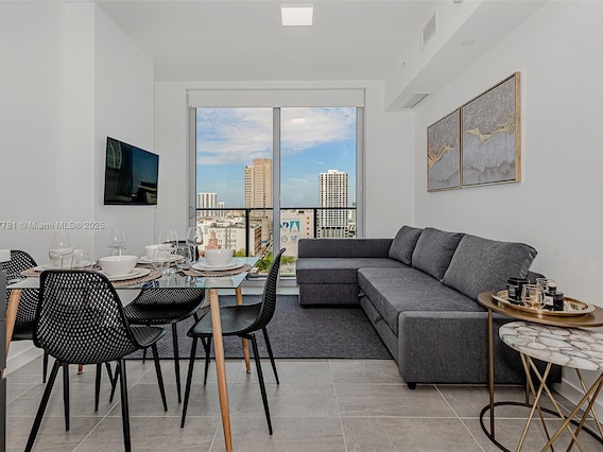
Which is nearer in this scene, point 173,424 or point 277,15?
point 173,424

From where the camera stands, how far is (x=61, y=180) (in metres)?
3.16

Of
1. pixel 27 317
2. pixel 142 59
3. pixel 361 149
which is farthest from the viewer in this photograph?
pixel 361 149

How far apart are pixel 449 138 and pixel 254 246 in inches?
120

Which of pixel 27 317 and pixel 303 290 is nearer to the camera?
pixel 27 317

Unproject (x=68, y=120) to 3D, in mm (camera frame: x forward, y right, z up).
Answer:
(3181, -1990, 903)

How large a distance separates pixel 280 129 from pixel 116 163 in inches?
99.0

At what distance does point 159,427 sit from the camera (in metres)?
1.94

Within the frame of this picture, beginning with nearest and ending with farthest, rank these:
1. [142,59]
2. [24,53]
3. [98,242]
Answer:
[24,53], [98,242], [142,59]

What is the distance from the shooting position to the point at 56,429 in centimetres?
192

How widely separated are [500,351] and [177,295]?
210 cm

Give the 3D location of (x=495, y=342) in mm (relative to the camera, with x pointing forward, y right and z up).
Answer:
(2144, 1142, -685)

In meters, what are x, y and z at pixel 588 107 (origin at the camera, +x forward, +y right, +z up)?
(2.00, 1.58, 0.65)

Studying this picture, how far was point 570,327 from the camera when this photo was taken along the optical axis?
1570 millimetres

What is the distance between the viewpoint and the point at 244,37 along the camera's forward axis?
378 centimetres

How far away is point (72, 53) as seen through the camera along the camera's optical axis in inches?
125

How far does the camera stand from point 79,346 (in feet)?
5.44

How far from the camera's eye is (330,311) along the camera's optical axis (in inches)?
158

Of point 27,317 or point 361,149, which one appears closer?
point 27,317

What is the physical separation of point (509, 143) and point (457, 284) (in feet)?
3.72

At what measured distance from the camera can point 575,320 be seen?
1.58m

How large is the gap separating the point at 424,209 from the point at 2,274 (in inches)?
174

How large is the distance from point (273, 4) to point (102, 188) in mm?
2208
